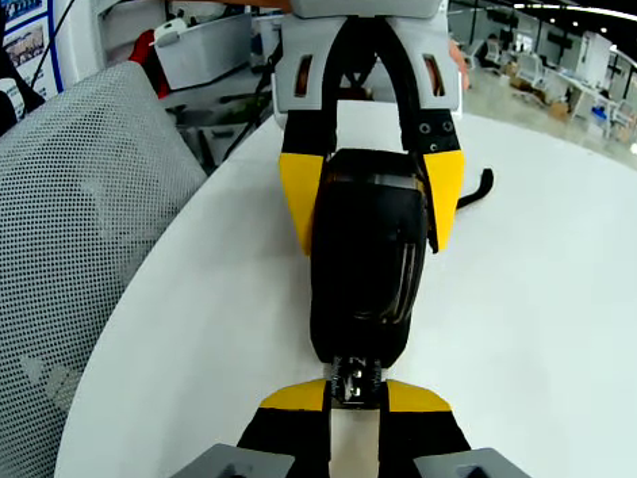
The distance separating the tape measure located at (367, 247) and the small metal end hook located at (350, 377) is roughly 5.8cm.
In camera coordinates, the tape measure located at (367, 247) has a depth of 10.4cm.
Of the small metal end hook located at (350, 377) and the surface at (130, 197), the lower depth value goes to the small metal end hook located at (350, 377).
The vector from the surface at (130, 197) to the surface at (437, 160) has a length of 25.1cm.
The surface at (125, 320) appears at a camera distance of 16.3cm.
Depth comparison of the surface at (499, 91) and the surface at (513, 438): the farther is the surface at (499, 91).
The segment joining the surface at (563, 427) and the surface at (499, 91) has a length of 404.8cm.
